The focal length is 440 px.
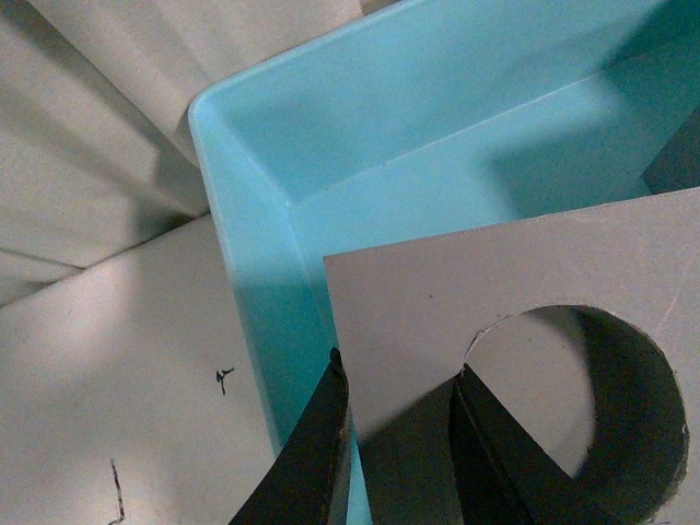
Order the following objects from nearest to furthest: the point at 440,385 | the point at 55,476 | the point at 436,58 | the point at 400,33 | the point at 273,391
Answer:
the point at 440,385 → the point at 273,391 → the point at 400,33 → the point at 436,58 → the point at 55,476

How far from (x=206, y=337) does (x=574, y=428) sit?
0.225m

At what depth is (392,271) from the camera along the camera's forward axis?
3.63 inches

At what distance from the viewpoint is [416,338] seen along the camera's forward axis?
0.090 m

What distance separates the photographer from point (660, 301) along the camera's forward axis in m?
0.089

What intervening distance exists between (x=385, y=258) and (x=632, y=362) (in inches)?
2.41

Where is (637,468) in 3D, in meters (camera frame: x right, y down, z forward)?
(0.064, 0.045, 0.097)

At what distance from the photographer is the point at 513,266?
0.299 feet

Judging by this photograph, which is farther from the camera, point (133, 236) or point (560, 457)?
point (133, 236)

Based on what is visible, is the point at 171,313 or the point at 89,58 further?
the point at 171,313

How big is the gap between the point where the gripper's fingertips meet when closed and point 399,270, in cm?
2.3

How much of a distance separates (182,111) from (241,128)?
0.028 m

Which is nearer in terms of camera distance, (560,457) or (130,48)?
(560,457)

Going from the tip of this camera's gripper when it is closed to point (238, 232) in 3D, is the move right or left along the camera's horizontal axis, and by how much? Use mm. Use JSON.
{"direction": "left", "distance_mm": 55}

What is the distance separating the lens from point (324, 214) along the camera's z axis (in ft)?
0.921

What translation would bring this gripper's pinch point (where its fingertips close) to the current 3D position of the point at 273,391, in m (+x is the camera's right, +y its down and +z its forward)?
(-0.035, 0.021, 0.050)

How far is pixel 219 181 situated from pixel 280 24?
71 mm

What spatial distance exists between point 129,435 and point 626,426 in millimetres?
265

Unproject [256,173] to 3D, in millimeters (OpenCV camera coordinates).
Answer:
(-52, -53, 243)

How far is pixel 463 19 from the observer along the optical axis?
8.09 inches

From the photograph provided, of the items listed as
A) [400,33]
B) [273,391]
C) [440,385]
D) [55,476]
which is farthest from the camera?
[55,476]

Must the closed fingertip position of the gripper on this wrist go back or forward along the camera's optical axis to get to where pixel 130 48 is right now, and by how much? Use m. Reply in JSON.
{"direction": "forward", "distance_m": 0.059}

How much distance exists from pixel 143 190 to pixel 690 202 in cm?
25.3

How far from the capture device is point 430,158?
28.1cm

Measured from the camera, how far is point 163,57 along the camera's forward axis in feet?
0.560

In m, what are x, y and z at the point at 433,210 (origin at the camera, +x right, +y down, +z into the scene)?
(0.052, -0.036, 0.269)

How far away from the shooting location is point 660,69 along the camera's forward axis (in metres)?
0.274
